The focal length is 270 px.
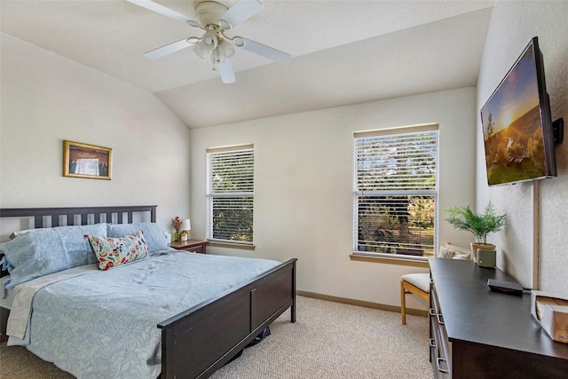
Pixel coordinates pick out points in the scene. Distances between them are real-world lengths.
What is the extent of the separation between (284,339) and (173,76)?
3245 millimetres

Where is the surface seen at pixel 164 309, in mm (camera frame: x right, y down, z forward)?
(-707, 710, 1629)

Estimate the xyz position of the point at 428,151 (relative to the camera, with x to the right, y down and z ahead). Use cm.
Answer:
(166, -44, 316)

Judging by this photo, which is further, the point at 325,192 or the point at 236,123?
the point at 236,123

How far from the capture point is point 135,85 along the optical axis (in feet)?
12.2

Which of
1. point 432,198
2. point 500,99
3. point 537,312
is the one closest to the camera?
point 537,312

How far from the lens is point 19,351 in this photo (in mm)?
2354

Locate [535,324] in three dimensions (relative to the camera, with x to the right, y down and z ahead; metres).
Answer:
(0.88, 0.47, 0.96)

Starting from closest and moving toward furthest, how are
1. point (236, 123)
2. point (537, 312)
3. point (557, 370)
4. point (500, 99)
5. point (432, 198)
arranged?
point (557, 370)
point (537, 312)
point (500, 99)
point (432, 198)
point (236, 123)

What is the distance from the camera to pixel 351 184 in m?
3.48

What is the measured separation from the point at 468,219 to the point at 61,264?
3362mm

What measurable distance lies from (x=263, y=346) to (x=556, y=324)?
7.10ft

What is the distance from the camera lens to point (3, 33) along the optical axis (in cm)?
256

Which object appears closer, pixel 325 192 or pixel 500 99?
pixel 500 99

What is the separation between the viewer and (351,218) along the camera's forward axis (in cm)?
347

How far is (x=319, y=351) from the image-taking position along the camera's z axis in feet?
7.82

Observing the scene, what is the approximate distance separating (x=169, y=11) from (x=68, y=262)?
233cm

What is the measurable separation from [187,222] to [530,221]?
13.1 feet

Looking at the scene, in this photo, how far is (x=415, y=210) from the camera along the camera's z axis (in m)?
3.21

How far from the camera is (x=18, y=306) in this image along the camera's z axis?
2.08 m

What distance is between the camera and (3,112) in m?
2.57

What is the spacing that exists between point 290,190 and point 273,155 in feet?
1.88

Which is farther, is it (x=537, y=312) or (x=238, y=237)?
(x=238, y=237)
